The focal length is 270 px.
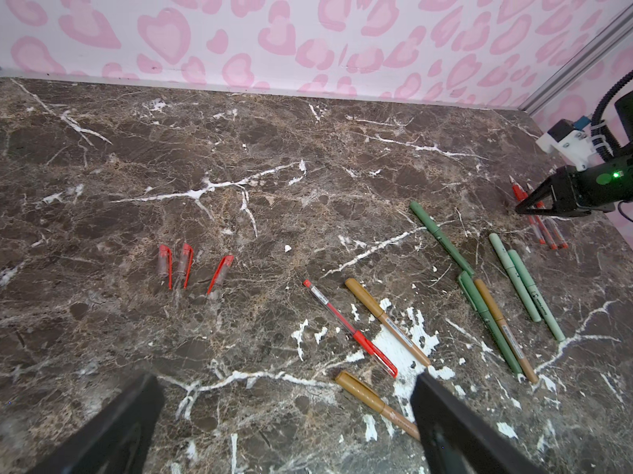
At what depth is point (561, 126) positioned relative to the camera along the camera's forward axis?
0.496 meters

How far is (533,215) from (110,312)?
712 mm

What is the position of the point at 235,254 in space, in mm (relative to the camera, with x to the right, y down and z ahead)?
(-105, 21, 329)

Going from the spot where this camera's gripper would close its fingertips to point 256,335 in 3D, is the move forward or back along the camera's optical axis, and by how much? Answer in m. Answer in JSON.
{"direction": "forward", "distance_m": 0.204}

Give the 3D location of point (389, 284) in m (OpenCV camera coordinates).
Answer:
(0.100, 0.063, 0.391)

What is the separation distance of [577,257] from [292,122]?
57.9 cm

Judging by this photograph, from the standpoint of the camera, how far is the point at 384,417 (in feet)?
1.022

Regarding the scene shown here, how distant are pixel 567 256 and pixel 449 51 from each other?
432 mm

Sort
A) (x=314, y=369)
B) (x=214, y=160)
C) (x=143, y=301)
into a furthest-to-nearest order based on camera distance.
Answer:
(x=214, y=160) > (x=314, y=369) > (x=143, y=301)

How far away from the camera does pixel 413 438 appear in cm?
31.4

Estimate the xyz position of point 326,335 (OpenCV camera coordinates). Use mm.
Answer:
(9, 112, 327)

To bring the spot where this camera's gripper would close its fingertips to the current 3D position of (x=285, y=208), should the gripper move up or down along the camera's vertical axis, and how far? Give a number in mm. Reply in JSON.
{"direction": "up", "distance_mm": 90}

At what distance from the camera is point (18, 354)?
21.3 cm

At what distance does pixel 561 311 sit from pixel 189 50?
72.2 cm

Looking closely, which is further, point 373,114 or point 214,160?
point 373,114

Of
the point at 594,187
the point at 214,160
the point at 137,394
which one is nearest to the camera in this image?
the point at 137,394

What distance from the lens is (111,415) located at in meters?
0.065

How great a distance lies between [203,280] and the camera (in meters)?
0.301

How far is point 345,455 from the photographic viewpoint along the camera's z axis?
0.281m

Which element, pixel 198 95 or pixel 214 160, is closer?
pixel 214 160

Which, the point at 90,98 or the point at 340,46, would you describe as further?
the point at 340,46

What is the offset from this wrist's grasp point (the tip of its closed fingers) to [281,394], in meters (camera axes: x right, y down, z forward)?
(-0.026, 0.107, 0.189)

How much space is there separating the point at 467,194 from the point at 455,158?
0.269ft

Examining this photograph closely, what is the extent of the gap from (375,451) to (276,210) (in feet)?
0.947

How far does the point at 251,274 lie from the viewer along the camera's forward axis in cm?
32.5

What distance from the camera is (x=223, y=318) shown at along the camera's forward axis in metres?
0.292

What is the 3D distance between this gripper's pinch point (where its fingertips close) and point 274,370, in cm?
21.7
